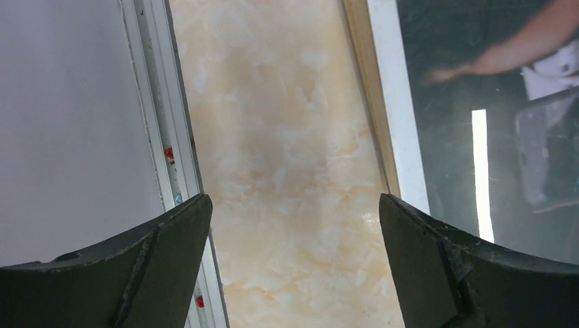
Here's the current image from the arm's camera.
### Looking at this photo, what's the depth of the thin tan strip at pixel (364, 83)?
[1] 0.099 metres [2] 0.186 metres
2

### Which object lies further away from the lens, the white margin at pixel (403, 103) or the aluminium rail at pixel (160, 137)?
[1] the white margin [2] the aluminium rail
2

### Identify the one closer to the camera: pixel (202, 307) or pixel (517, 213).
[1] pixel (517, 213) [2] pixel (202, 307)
1

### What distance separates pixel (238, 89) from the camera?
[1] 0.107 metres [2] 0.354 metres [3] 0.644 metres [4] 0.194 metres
4

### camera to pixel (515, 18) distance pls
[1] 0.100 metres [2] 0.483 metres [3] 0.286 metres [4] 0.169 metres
4

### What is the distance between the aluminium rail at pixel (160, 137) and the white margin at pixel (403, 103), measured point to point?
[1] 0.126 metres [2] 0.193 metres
2

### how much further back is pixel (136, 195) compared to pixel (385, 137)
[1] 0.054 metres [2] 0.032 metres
2

